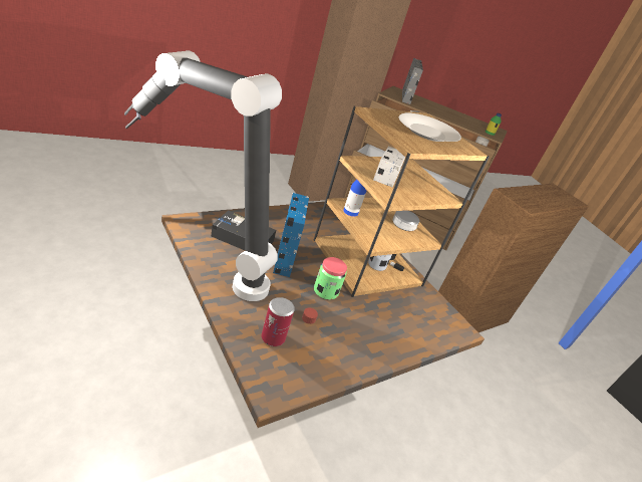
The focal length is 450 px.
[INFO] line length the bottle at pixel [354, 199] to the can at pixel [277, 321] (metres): 0.5
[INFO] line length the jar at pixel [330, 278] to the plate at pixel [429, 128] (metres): 0.5
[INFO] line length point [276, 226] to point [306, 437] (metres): 0.8
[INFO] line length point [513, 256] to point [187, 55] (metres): 1.6
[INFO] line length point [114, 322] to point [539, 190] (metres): 2.0
